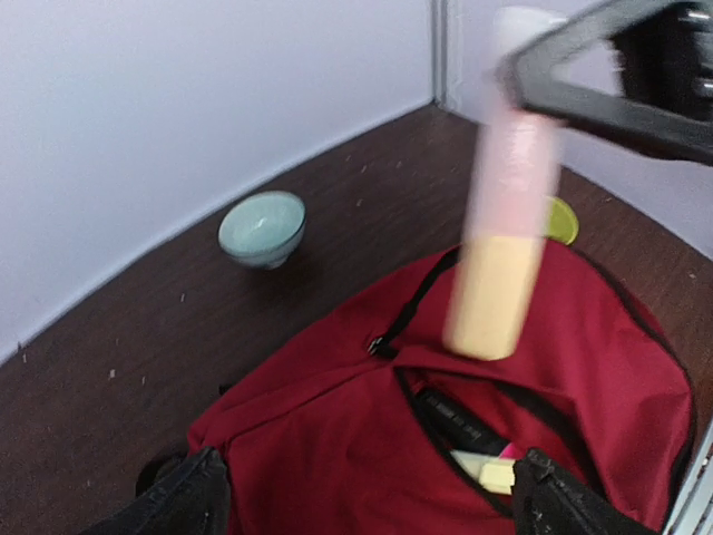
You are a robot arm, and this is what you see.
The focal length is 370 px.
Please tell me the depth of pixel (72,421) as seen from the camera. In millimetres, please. 346 mm
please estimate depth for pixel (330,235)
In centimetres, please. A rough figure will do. 50 cm
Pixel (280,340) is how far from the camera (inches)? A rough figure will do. 16 in
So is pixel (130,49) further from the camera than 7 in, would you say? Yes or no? Yes
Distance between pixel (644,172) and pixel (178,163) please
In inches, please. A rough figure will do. 29 in
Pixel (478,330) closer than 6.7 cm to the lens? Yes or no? No
